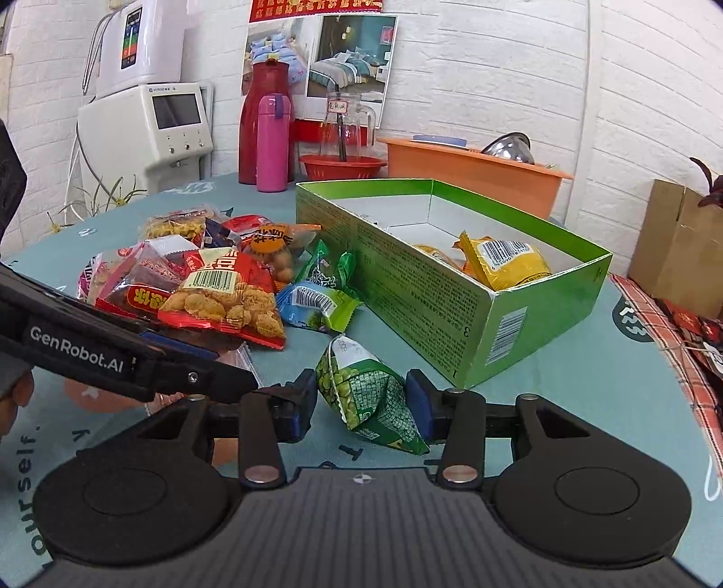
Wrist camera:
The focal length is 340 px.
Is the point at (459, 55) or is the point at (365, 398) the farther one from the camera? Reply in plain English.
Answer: In this photo, of the point at (459, 55) and the point at (365, 398), the more distant one is the point at (459, 55).
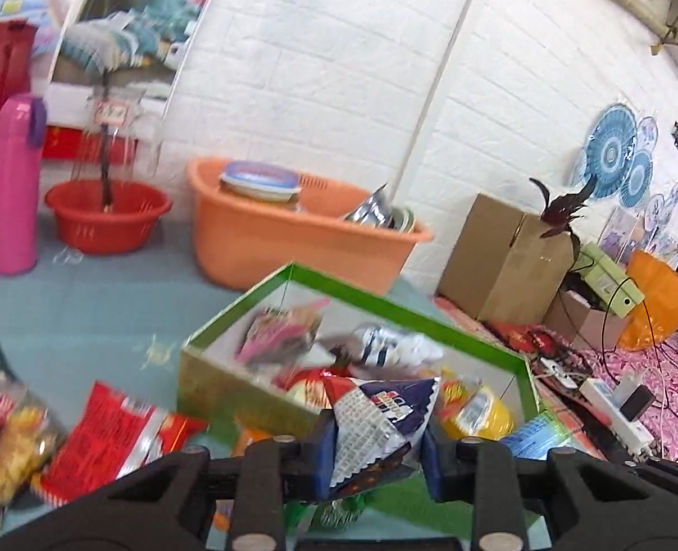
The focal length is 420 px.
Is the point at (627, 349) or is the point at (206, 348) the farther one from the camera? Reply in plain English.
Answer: In this photo, of the point at (627, 349) and the point at (206, 348), the more distant one is the point at (627, 349).
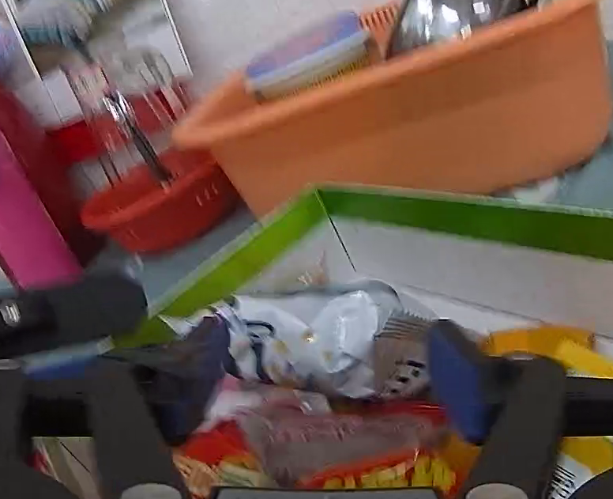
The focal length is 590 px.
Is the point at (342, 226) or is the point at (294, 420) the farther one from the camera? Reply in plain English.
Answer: In this photo, of the point at (342, 226) and the point at (294, 420), the more distant one is the point at (342, 226).
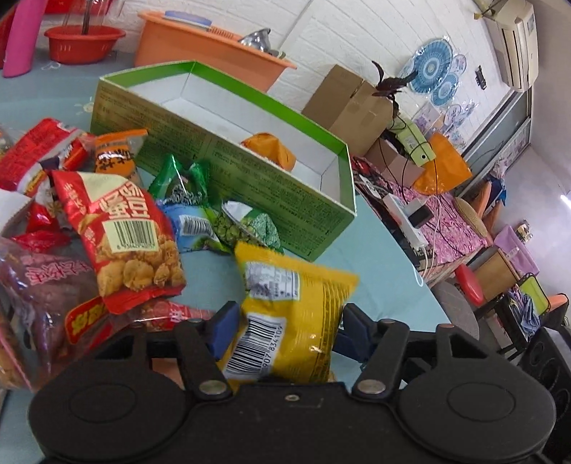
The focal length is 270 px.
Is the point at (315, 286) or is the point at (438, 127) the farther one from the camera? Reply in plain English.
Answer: In this photo, of the point at (315, 286) and the point at (438, 127), the more distant one is the point at (438, 127).
